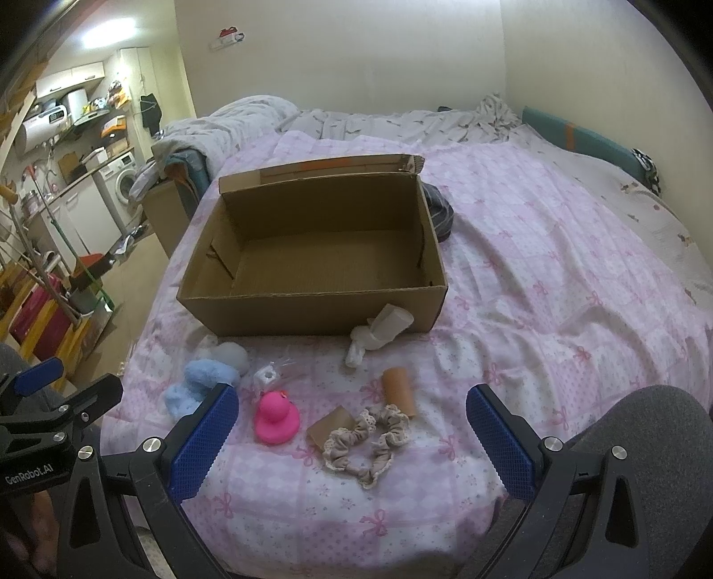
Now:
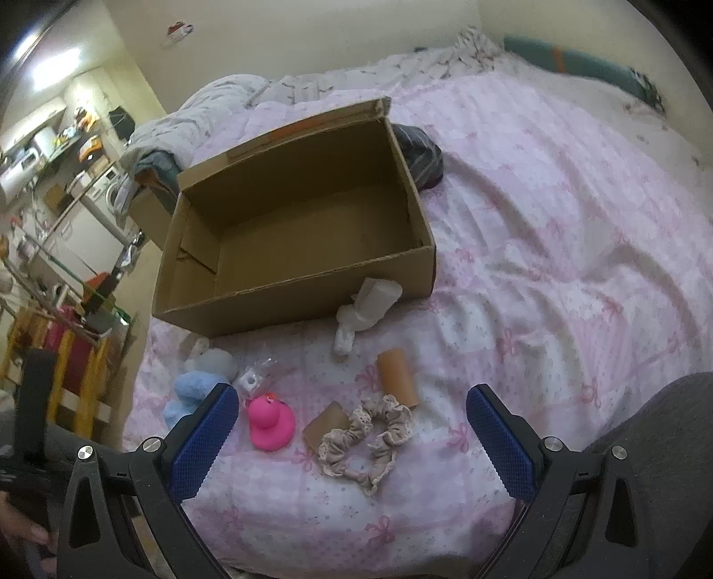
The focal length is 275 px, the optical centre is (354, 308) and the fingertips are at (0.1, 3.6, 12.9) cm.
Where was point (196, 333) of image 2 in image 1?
[208, 328]
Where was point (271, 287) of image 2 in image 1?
[303, 296]
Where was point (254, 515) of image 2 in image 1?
[250, 503]
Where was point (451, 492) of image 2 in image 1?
[440, 493]
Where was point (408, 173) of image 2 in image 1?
[431, 223]
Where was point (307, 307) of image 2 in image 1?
[326, 322]
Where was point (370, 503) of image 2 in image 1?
[367, 497]
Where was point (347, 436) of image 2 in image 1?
[353, 435]
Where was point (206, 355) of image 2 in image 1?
[222, 347]
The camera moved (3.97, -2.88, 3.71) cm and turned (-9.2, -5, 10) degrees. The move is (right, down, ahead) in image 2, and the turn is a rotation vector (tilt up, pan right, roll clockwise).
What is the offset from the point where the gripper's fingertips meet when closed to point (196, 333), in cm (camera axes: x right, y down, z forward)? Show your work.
Match in image 1: (208, 328)
Lens distortion: too large to triangulate
Depth by eye ≈ 29.9 cm
Right of the camera ≈ -19.5 cm
Down from the camera ≈ 3.0 cm
From the fingertips = (right, down, depth) - fingertips = (-19.5, 3.0, 29.9) - (0.1, 3.6, 12.9) = (-19.6, -0.6, 17.0) cm
Is that point where the fingertips would close? no
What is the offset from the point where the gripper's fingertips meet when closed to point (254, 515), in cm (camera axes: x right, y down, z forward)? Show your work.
Match in image 1: (250, 503)
Lens distortion: too large to triangulate
Depth by eye ≈ 17.5 cm
Right of the camera ≈ -8.6 cm
Down from the camera ≈ 17.7 cm
From the fingertips = (right, down, depth) - fingertips = (-8.6, 17.7, 17.5) - (0.1, 3.6, 12.9) = (-8.7, 14.1, 4.6) cm
Is that point where the fingertips would close? no
